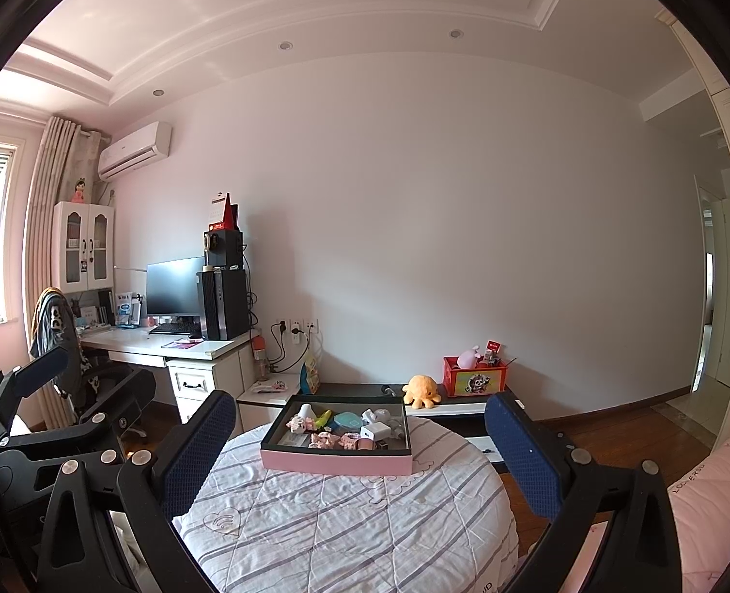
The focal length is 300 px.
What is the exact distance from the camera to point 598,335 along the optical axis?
151.6cm

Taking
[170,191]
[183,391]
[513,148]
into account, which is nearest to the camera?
[183,391]

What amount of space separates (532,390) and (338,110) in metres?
2.10

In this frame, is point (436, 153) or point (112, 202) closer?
point (436, 153)

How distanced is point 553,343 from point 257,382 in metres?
1.78

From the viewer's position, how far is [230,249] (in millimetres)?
1453

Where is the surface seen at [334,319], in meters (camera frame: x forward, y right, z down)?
(1.656, -0.167, 0.128)

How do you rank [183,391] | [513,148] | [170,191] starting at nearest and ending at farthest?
[183,391]
[513,148]
[170,191]

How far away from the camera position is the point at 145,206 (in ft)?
5.71

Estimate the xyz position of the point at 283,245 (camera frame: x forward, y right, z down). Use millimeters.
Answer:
(1655, -465, -296)

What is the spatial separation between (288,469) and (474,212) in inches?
60.86

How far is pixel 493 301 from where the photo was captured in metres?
1.57

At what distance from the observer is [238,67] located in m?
1.46

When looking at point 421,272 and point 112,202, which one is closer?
point 421,272

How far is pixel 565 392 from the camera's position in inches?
61.47

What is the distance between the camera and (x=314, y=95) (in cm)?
158.1

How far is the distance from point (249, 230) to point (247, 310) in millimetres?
477

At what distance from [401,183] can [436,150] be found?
0.30 meters

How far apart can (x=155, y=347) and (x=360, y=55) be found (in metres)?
2.18

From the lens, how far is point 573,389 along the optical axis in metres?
1.55

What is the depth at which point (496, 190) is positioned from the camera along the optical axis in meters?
1.54

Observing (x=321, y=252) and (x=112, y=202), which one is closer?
(x=321, y=252)

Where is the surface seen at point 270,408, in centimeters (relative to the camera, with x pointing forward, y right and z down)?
(132.3, -45.7, 54.0)
